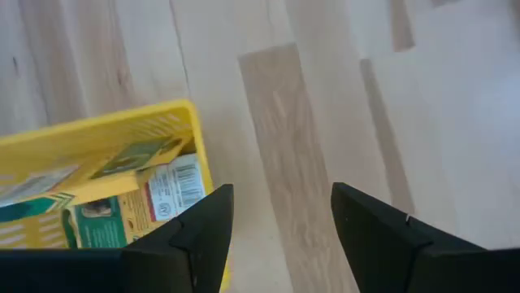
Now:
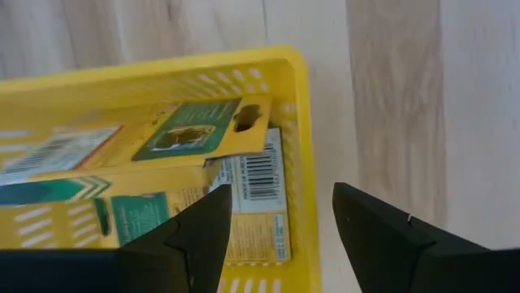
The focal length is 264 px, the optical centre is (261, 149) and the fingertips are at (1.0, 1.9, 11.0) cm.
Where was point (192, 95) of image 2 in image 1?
[136, 136]
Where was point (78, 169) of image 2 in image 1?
[52, 190]
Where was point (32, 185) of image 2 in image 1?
[18, 205]
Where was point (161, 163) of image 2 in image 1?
[108, 177]
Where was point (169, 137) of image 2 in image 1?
[115, 164]
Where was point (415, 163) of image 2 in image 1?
[304, 169]
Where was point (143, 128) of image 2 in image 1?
[98, 162]
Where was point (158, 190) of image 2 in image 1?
[107, 195]
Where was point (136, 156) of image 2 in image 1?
[93, 176]
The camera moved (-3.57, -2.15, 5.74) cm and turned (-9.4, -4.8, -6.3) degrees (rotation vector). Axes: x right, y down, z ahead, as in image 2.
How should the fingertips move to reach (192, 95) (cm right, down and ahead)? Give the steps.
In image 1: (136, 136)
Lens distortion: small
Without the rotation = (136, 136) rotated by (9.4, 4.8, 6.3) degrees = (164, 81)
Parallax in x = 164 - 192 = -28 px
Pixels from centre = 164 - 261 = -97 px
Depth = (focal length * move right - pixels from centre * move ahead) / parallax = (264 * (-3.57) - (-97) * 5.74) / (-28) = (-942.48 - (-556.78)) / (-28) = -385.7 / (-28) = 13.8 cm
Right of the camera = (x - centre x) * depth / focal length = (192 - 261) * 13.8 / 264 = -3.6 cm
Down from the camera = (y - centre y) * depth / focal length = (95 - 149) * 13.8 / 264 = -2.8 cm
From the fingertips = (right, down, depth) - fingertips = (-3.6, -2.8, 13.8) - (1.0, 1.9, 11.0) = (-4.6, -4.7, 2.8) cm
Would closing now pinch that exact spot? no
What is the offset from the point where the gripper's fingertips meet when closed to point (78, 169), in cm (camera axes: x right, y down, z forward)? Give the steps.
In image 1: (52, 190)
Lens distortion: small
Without the rotation = (52, 190) rotated by (9.4, 4.8, 6.3) degrees = (86, 125)
Parallax in y = 125 - 169 = -44 px
Pixels from centre = 125 - 149 = -24 px
Depth = (focal length * move down - pixels from centre * move ahead) / parallax = (264 * (-2.15) - (-24) * 5.74) / (-44) = (-567.6 - (-137.76)) / (-44) = -429.84 / (-44) = 9.8 cm
Right of the camera = (x - centre x) * depth / focal length = (78 - 261) * 9.8 / 264 = -6.8 cm
Down from the camera = (y - centre y) * depth / focal length = (169 - 149) * 9.8 / 264 = 0.7 cm
From the fingertips = (right, down, depth) - fingertips = (-6.8, 0.7, 9.8) - (1.0, 1.9, 11.0) = (-7.8, -1.2, -1.2) cm
Would closing now pinch that exact spot? no
